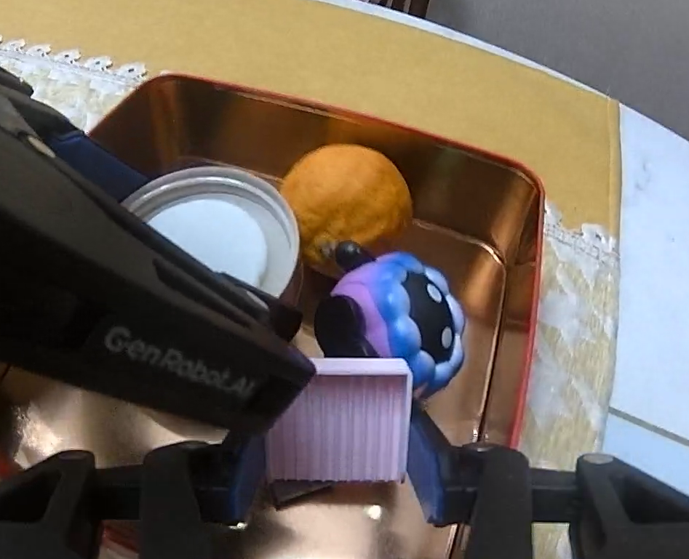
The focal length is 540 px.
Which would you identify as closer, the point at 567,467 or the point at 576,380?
the point at 567,467

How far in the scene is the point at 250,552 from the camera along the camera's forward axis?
16.4 centimetres

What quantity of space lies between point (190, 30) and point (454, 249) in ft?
0.903

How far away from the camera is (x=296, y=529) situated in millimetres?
170

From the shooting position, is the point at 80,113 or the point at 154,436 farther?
the point at 80,113

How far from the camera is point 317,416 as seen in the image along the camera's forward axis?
13.8 centimetres

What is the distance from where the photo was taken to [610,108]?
1.209 ft

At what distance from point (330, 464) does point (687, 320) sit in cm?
22.4

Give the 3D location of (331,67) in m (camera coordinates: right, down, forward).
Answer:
(-0.009, -0.146, 0.352)

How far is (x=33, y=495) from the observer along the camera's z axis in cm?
7.4

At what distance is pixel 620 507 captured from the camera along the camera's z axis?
0.231 ft

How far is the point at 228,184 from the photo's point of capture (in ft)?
0.641

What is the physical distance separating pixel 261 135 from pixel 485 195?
0.104m

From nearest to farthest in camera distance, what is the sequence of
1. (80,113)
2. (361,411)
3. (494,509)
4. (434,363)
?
(494,509) → (361,411) → (434,363) → (80,113)

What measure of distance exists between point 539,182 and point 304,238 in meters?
0.096

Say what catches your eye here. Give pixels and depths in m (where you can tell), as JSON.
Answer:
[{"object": "sheep toy", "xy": [394, 320], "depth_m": 0.162}, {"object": "orange", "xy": [345, 200], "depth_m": 0.195}, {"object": "tin", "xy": [524, 236]}, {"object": "pink ribbed box", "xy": [342, 418], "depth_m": 0.139}]

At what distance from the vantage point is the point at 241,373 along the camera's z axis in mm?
92

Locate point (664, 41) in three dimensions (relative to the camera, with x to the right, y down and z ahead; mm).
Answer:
(638, -480, 871)
